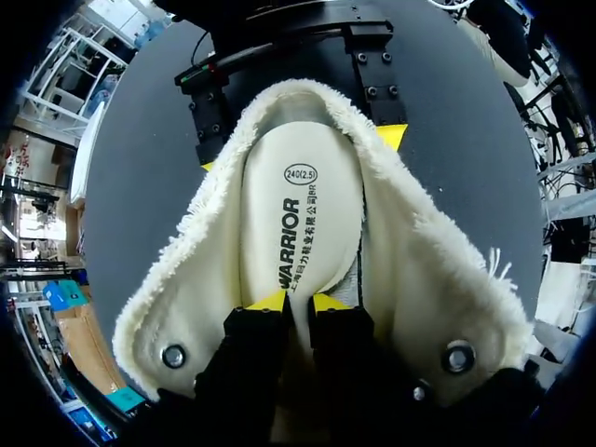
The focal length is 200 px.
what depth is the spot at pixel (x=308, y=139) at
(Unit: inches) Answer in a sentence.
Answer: The spot at pixel (x=308, y=139) is at a depth of 4.0 in.
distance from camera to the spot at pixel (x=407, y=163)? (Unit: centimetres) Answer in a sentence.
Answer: Relative to the camera, the spot at pixel (x=407, y=163) sits at a depth of 11.3 cm.
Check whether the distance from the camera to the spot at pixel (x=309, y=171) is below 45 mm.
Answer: No
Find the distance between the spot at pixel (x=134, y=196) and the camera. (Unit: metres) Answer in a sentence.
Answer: Seen from the camera, the spot at pixel (x=134, y=196) lies at a depth of 0.160 m.
